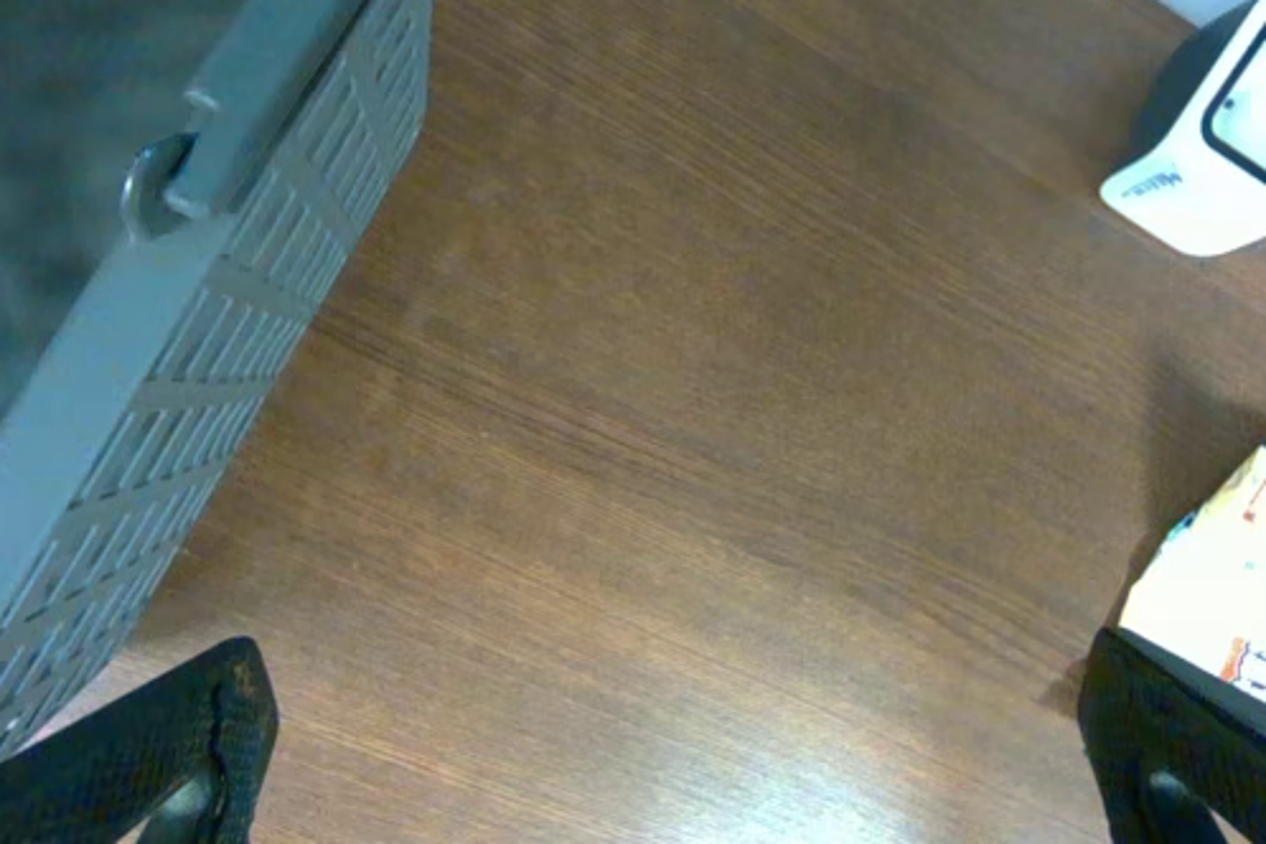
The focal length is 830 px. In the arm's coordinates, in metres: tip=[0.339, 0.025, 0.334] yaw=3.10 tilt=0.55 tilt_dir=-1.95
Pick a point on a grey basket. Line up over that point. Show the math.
Grey basket: pixel (11, 588)
Where the gripper would land: (547, 489)
Offset right in the picture ≈ -0.108 m
Offset up in the picture ≈ 0.000 m
Picture right, in the arm's axes = (cos(yaw), sin(yaw)) = (cos(3.10), sin(3.10)) = (-0.999, 0.042)
Picture up, in the arm's axes = (-sin(yaw), cos(yaw)) = (-0.042, -0.999)
Move = offset right * picture right + offset up * picture up = -0.108 * (-0.999, 0.042) + 0.000 * (-0.042, -0.999) = (0.108, -0.005) m
New position = tip + move = (0.339, 0.025) + (0.108, -0.005) = (0.447, 0.020) m
Distance to move = sqrt(0.108^2 + (-0.005)^2) = 0.108 m
Lined up before the move (within 0.02 m)? 0.108 >= 0.02, so no
